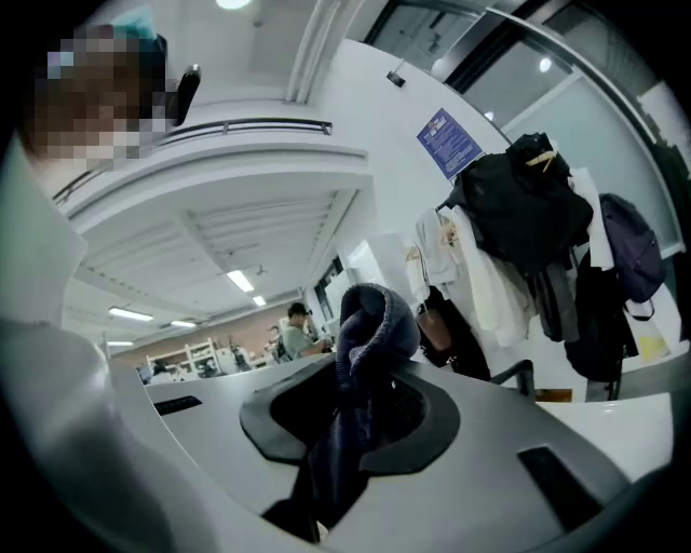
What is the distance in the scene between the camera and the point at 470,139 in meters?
0.689

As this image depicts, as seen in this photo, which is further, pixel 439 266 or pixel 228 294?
pixel 228 294

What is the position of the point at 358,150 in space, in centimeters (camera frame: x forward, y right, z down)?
(149.4, 5.7, -132.0)

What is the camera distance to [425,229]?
90.4 cm

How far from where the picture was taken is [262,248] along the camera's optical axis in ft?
8.433

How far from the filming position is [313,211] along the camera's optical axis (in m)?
2.237

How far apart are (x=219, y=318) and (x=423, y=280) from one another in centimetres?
540.6

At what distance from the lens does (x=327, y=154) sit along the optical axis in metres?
1.397

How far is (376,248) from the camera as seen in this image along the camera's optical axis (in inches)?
52.24

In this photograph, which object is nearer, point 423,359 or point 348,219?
point 423,359

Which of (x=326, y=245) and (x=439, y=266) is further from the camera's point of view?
(x=326, y=245)

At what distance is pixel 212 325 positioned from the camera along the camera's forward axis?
3807 millimetres

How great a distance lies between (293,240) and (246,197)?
1.505 meters

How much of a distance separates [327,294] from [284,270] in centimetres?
196.4

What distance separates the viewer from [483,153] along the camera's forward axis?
26.05 inches

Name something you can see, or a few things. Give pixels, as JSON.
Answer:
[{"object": "cloth", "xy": [365, 331]}]

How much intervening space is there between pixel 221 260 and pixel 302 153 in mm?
2049

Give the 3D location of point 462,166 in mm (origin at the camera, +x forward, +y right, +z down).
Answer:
(796, 679, -672)
